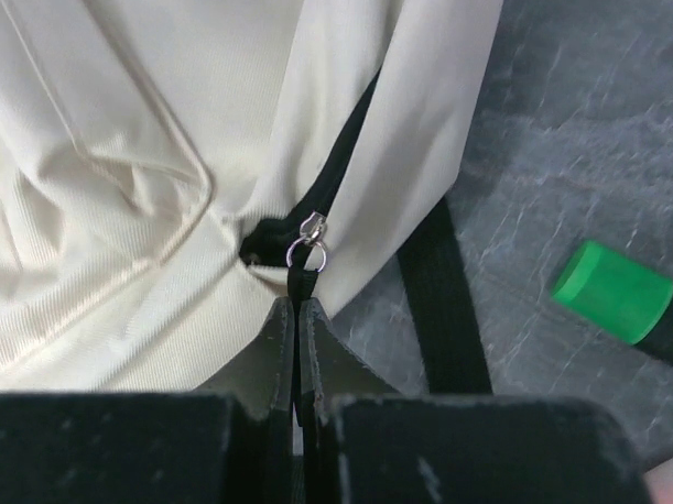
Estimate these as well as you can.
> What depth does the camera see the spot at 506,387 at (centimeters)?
20 centimeters
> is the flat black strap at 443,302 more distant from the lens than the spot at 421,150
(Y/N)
Y
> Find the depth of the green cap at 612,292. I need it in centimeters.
18 centimeters
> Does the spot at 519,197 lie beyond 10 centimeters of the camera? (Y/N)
Y
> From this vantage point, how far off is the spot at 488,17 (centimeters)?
15 centimeters
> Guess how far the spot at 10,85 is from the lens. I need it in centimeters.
18 centimeters
